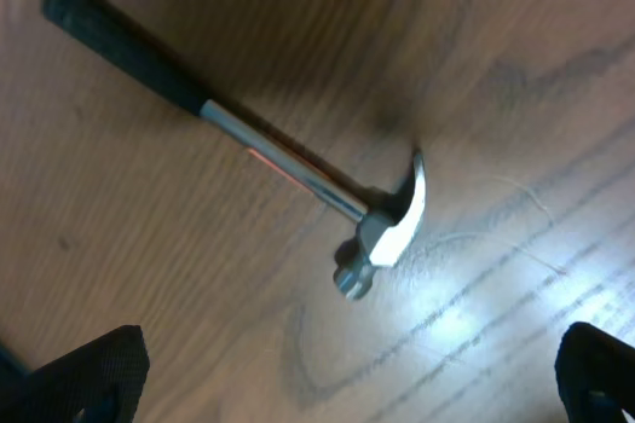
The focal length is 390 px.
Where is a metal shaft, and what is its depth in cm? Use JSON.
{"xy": [267, 149], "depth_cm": 16.6}
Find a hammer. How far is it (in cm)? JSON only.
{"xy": [87, 18], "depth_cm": 16.0}
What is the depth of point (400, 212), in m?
0.163
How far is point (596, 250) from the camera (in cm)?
15.6
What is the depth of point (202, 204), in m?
0.183
